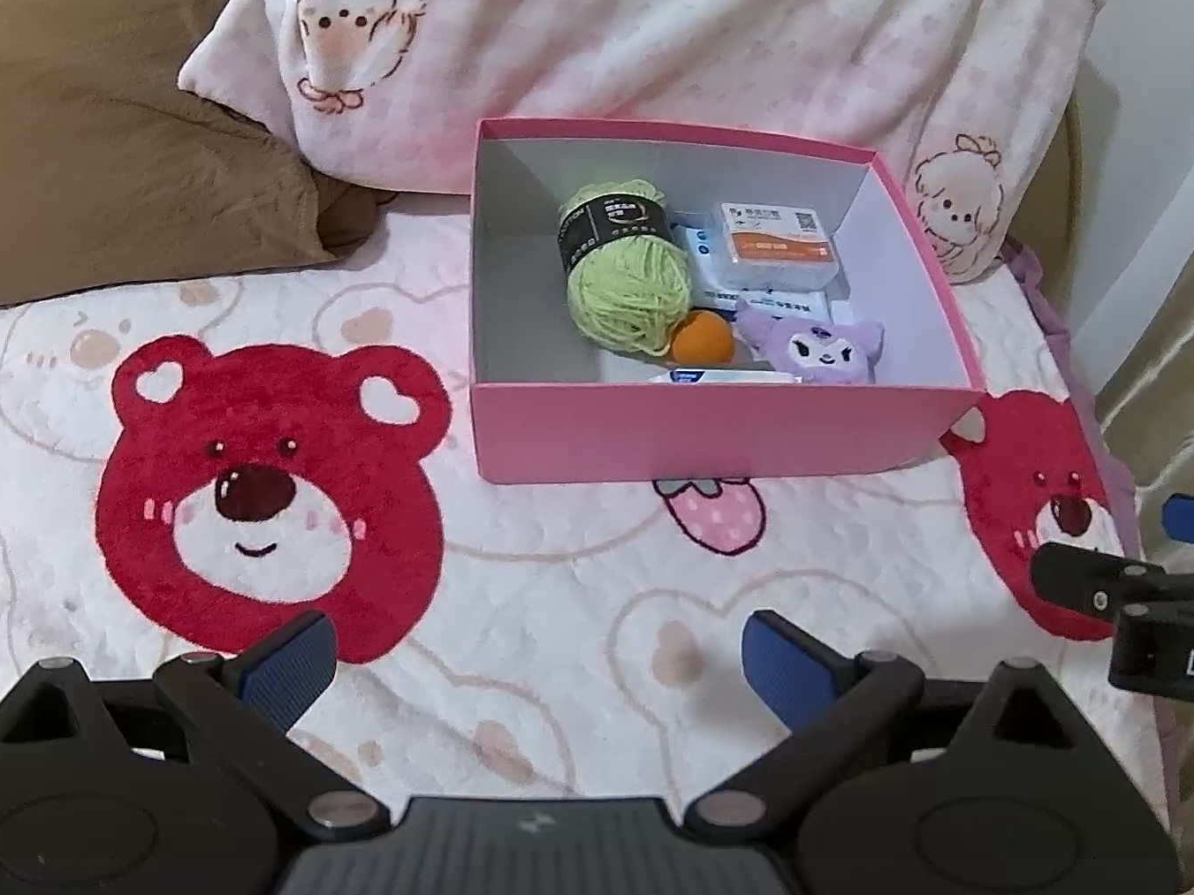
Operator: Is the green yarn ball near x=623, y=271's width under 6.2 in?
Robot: Yes.
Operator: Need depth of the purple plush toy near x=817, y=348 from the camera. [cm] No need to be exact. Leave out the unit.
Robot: 39
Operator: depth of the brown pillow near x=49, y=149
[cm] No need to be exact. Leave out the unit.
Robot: 35
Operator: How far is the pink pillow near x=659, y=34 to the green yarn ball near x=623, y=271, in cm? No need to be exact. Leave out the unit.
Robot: 17
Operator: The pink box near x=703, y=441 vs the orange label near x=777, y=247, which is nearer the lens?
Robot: pink box
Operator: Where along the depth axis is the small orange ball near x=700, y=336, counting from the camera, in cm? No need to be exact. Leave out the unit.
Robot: 38
